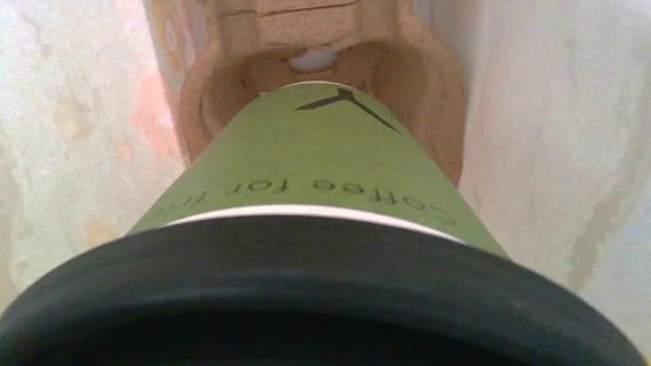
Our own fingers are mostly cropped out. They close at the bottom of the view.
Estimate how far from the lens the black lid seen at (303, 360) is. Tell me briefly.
The black lid seen at (303, 360) sits about 53 millimeters away.

